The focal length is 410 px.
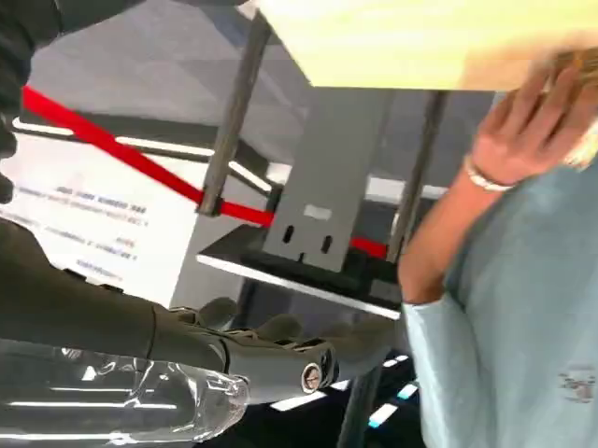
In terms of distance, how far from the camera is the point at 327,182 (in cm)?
104.6

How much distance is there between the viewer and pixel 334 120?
42.76 inches

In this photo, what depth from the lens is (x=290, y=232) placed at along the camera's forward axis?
1020 mm

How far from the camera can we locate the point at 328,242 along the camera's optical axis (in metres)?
1.004

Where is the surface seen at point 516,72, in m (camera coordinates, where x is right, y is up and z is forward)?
(0.234, 0.164, 0.445)

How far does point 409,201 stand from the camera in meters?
1.356

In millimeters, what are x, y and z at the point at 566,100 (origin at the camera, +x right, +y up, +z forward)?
(245, 114, 379)

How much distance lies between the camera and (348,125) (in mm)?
1080

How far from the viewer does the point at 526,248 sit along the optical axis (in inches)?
21.52

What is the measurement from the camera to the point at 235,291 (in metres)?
3.519

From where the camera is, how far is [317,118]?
109.2 cm
